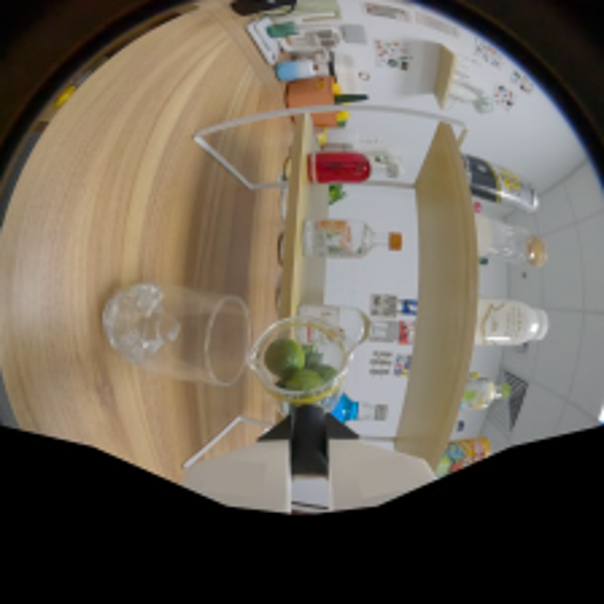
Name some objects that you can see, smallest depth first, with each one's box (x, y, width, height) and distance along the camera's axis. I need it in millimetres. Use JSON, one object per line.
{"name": "clear glass cup", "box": [102, 283, 149, 103], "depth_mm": 128}
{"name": "clear bottle", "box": [461, 378, 49, 32], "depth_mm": 185}
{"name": "colorful can", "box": [437, 437, 54, 40], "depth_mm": 185}
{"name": "clear bottle", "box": [299, 305, 73, 40], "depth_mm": 210}
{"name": "clear bottle", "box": [302, 218, 100, 41], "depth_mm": 212}
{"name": "red bottle", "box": [307, 151, 65, 32], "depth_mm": 217}
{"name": "clear bottle", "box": [332, 394, 56, 29], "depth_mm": 219}

